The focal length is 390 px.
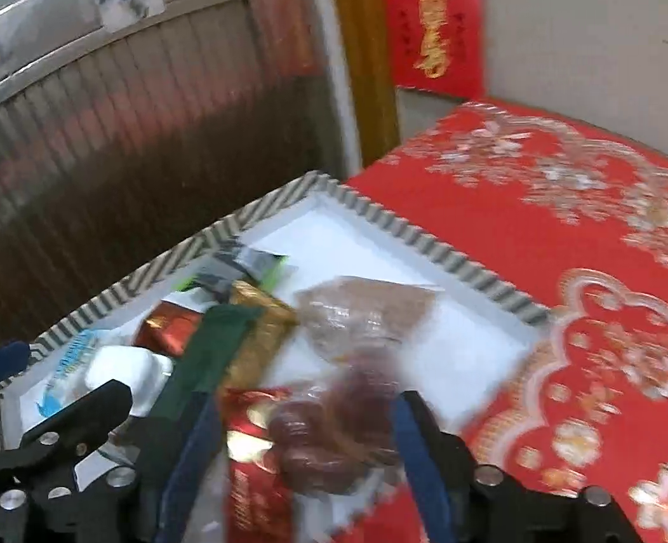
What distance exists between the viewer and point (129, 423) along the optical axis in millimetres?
187

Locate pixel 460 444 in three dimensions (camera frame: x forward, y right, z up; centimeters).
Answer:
(8.6, 3.2, -4.2)

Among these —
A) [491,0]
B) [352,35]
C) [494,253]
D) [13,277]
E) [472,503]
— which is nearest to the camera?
[472,503]

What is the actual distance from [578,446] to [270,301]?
204 mm

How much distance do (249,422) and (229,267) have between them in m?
0.119

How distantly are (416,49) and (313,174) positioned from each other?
1.280 ft

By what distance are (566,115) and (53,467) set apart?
63.4cm

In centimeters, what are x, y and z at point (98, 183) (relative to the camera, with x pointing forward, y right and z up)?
(38.5, -27.0, 10.7)

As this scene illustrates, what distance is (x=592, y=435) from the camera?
0.554 ft

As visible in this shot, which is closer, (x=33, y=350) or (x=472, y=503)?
(x=472, y=503)

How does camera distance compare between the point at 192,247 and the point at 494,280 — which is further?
the point at 192,247

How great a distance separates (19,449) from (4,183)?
36.2cm

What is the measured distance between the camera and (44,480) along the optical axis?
78mm

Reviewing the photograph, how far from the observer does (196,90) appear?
0.435 meters

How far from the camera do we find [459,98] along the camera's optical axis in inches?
22.17

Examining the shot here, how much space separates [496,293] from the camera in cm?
21.6

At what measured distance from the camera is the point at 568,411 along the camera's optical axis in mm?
183

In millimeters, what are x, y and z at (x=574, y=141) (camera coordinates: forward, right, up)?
(402, 301, 165)

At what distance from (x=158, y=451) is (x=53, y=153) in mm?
400

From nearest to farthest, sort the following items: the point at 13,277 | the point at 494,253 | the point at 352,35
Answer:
the point at 494,253
the point at 13,277
the point at 352,35

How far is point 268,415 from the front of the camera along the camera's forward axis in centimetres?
17.8

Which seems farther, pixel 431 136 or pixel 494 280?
pixel 431 136

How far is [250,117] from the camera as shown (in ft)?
1.690
